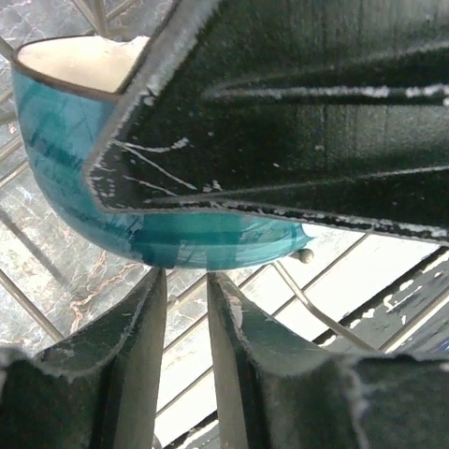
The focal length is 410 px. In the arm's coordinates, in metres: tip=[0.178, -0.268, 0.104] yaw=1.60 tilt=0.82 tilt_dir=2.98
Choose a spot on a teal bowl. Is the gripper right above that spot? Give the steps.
Teal bowl: pixel (58, 122)
Spot straight below the gripper: (155, 244)
Gap right in the image: about -0.039 m
Gap up in the image: about 0.047 m
Image right, in the arm's axes = (cos(yaw), sin(yaw)) = (cos(1.60), sin(1.60)) = (-0.029, 1.000)
Image up, in the arm's axes = (-sin(yaw), cos(yaw)) = (-1.000, -0.029)
Move = gap right * image right + gap up * image up = -0.039 * (-0.029, 1.000) + 0.047 * (-1.000, -0.029) = (-0.046, -0.040) m
Goal = tip + move = (0.178, -0.268) + (-0.046, -0.040) = (0.132, -0.308) m
Length of the move = sqrt((-0.046)^2 + (-0.040)^2) = 0.061 m
Lined up (within 0.02 m)? 0.061 >= 0.02, so no
